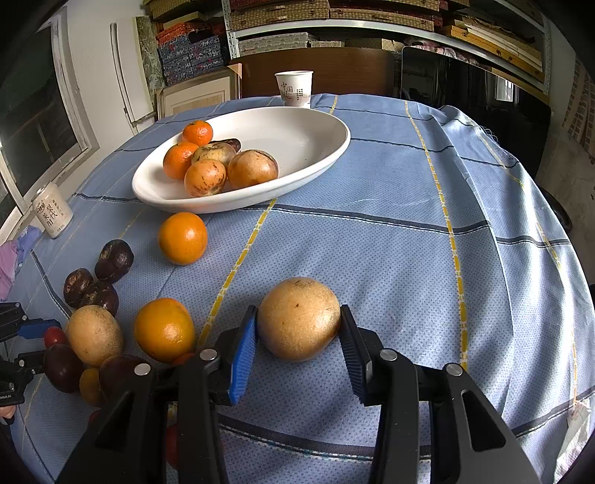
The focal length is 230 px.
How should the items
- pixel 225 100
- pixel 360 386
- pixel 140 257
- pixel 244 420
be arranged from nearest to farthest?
pixel 360 386
pixel 244 420
pixel 140 257
pixel 225 100

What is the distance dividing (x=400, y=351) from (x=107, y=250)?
9.55 inches

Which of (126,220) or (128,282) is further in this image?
(126,220)

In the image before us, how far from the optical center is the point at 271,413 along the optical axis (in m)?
0.10

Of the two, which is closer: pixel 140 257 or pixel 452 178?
pixel 140 257

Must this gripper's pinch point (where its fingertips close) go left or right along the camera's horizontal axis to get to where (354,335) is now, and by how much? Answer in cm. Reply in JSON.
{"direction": "right", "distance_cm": 2.3}

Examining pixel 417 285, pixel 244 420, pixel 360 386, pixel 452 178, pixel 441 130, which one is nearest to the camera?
pixel 360 386

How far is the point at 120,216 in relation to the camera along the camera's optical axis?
220 mm

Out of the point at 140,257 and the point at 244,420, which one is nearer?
the point at 244,420

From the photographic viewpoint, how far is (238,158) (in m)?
0.17

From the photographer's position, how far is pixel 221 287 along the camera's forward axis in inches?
5.78

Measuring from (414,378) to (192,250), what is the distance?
14.7 centimetres

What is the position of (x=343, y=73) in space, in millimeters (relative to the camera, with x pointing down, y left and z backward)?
(-917, -228, -885)

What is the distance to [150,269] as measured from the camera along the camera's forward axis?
162 mm

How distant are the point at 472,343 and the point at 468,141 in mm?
358

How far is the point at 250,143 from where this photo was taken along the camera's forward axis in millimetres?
282

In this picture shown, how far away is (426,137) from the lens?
0.948ft

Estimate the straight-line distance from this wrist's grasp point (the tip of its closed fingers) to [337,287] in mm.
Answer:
30

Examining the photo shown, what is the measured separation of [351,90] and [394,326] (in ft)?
4.03

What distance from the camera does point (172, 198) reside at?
8.05 inches

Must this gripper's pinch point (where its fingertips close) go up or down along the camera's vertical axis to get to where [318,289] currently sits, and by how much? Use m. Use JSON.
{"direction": "up", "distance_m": 0.019}

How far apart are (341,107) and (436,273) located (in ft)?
1.33

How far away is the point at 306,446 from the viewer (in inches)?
3.26

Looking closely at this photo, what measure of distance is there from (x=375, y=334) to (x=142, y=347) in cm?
12.0

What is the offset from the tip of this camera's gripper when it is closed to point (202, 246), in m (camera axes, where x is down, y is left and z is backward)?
(-0.042, 0.069, -0.024)

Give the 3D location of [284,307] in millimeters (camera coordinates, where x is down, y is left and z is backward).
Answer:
(25, 7, -105)

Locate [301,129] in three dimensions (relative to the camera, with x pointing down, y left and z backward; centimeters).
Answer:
(-17.2, -0.3, -28.3)
